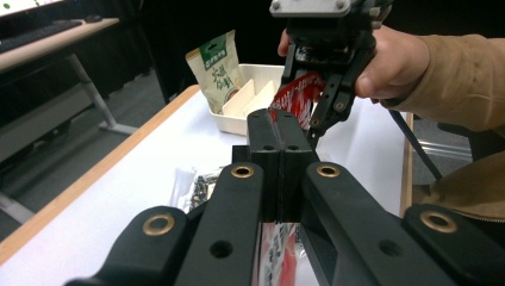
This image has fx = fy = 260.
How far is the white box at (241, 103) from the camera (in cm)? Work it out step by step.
Real size ~ 16.9 cm
Edges: (224, 131), (266, 66)
Size in the image = sqrt((266 - 224)**2 + (131 - 66)**2) = 77 px
Distance = focal length * real size / size in the image = 260 * 16.9 / 77 = 57.1 cm
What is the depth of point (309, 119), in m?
0.214
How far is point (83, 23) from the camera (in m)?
1.440
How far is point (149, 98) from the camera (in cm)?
233.7
